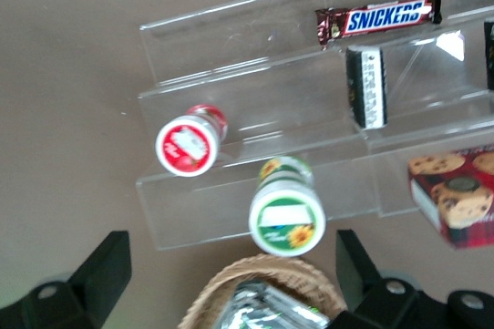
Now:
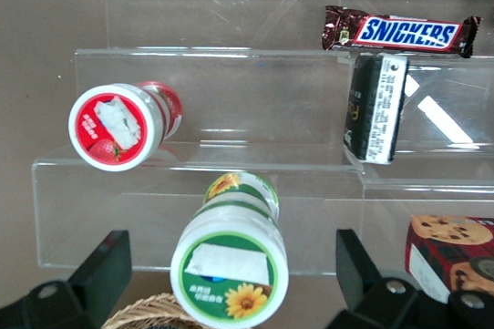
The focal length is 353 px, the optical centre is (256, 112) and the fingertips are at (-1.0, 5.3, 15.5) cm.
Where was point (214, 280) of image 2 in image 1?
[278, 227]
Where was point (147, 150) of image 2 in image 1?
[213, 157]
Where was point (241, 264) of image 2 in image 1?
[292, 214]
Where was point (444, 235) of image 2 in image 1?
[429, 169]
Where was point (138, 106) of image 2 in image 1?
[199, 129]
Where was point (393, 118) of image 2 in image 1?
[379, 93]
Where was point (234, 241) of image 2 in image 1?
[285, 202]
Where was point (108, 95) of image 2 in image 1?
[179, 126]
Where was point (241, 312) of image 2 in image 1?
[299, 242]
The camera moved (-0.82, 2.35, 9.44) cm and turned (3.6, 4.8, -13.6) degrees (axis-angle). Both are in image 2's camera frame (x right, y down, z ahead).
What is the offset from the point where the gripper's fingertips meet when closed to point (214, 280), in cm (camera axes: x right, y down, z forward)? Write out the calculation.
Same point in image 1: (278, 227)
Lens distortion: small
Corrected for the turn = (278, 227) rotated by (-3.6, -4.8, 13.6) degrees = (218, 251)
Parallax in y = 251 − 280 = -29 px
Pixels from centre = 251 − 112 = 139 px
Depth = (focal length × move down − pixels from centre × move ahead) ÷ parallax = (353 × 2.35 − 139 × 9.44) ÷ (-29) = (829.55 − 1312.16) ÷ (-29) = -482.61 ÷ (-29) = 16.6 cm
Right of the camera = (x − centre x) × depth ÷ focal length = (214 − 256) × 16.6 ÷ 353 = -2.0 cm
Down from the camera = (y − centre y) × depth ÷ focal length = (280 − 112) × 16.6 ÷ 353 = 7.9 cm
Offset = (right, down, depth) − fingertips = (-2.0, 7.9, 16.6) − (-1.0, 5.3, 15.5) = (-1.0, 2.6, 1.1) cm
Between the fingers? no
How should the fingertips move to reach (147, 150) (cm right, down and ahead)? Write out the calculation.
Same point in image 1: (213, 157)
Lens distortion: small
Corrected for the turn = (213, 157) rotated by (-3.6, -4.8, 13.6) degrees = (170, 165)
Parallax in x = 170 − 147 = 23 px
Pixels from centre = 170 − 256 = -86 px
Depth = (focal length × move right − pixels from centre × move ahead) ÷ parallax = (353 × (-0.82) − (-86) × 9.44) ÷ 23 = (-289.46 − (-811.84)) ÷ 23 = 522.38 ÷ 23 = 22.7 cm
Right of the camera = (x − centre x) × depth ÷ focal length = (147 − 256) × 22.7 ÷ 353 = -7.0 cm
Down from the camera = (y − centre y) × depth ÷ focal length = (150 − 112) × 22.7 ÷ 353 = 2.4 cm
Offset = (right, down, depth) − fingertips = (-7.0, 2.4, 22.7) − (-1.0, 5.3, 15.5) = (-6.0, -2.9, 7.2) cm
Between the fingers? no
